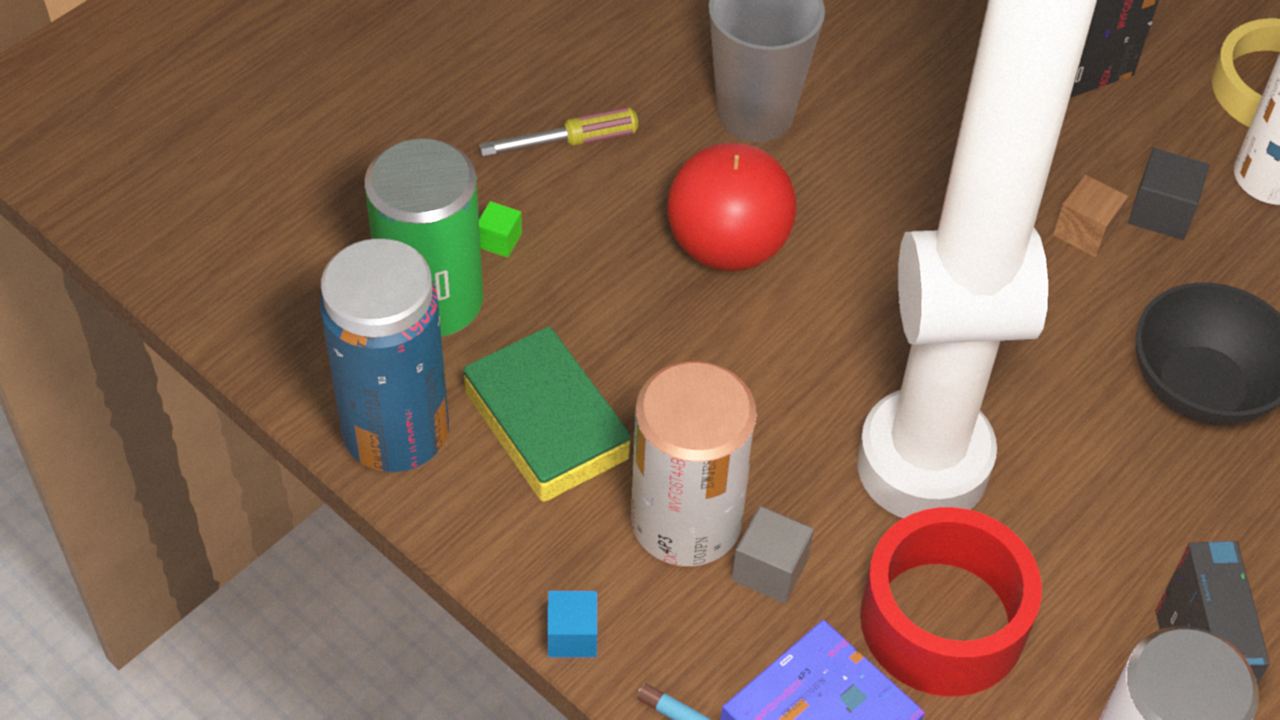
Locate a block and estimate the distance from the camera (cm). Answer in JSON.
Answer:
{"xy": [499, 229], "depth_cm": 127.3}

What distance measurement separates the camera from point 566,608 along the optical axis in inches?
43.56

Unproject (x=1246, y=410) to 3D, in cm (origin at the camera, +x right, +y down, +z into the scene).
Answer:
(37.6, 3.1, 122.1)

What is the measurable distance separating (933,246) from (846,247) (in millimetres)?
274

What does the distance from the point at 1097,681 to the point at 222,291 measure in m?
0.593

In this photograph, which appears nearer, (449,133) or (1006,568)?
(1006,568)

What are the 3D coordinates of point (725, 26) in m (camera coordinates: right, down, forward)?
(0.058, -0.225, 1.327)

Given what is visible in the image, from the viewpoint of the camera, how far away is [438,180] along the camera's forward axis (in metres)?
1.165

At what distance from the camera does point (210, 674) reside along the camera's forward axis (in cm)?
201.1

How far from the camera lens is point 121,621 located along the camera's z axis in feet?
6.423

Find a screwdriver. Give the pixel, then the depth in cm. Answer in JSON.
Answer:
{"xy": [571, 132], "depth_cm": 133.3}

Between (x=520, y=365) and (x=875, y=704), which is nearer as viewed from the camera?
(x=875, y=704)

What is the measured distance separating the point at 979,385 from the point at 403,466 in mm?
344

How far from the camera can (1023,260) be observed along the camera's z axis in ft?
3.348

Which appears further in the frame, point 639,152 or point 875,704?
point 639,152

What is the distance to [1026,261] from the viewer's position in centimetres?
102.5

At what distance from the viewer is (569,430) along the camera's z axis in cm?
117.8

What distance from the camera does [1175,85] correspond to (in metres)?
1.396

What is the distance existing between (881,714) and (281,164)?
55.8cm
